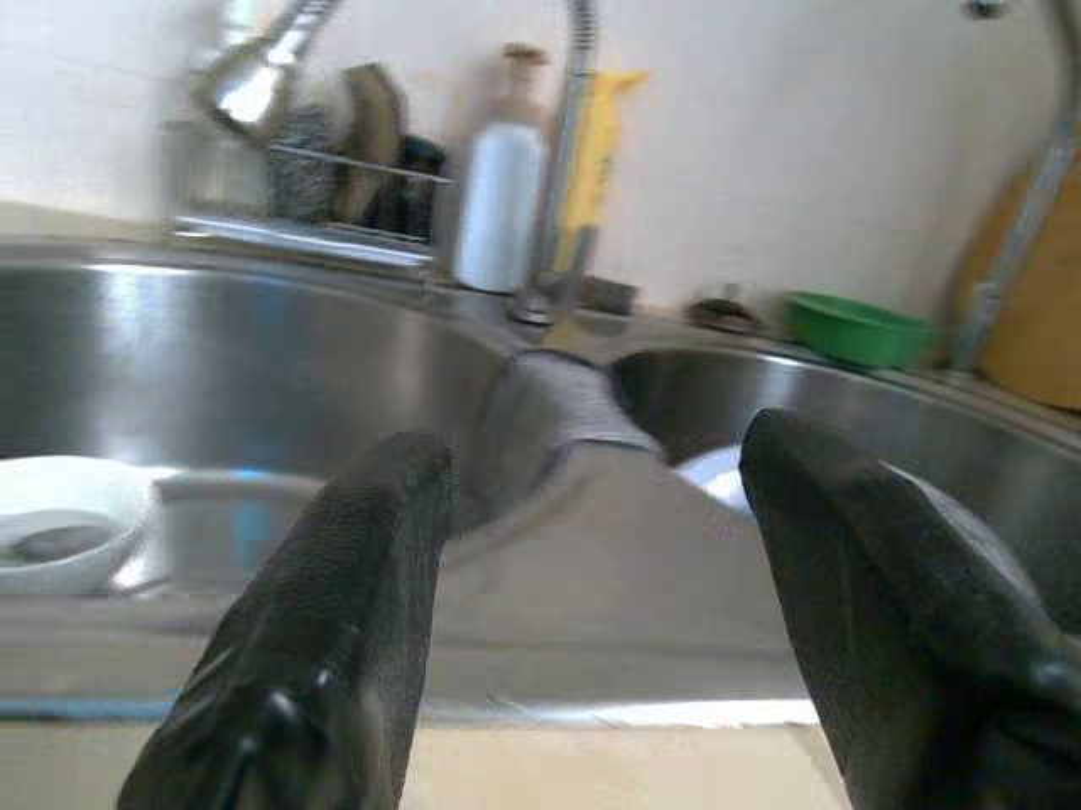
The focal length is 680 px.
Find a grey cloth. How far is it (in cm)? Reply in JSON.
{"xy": [549, 404], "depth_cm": 37.7}
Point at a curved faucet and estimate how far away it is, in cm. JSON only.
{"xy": [245, 91], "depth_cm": 30.9}
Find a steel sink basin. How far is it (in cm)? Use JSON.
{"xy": [722, 380], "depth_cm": 58.8}
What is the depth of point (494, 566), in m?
0.21
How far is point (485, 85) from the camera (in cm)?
57.6
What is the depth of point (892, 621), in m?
0.06
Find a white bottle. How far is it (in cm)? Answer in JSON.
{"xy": [504, 181], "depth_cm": 54.6}
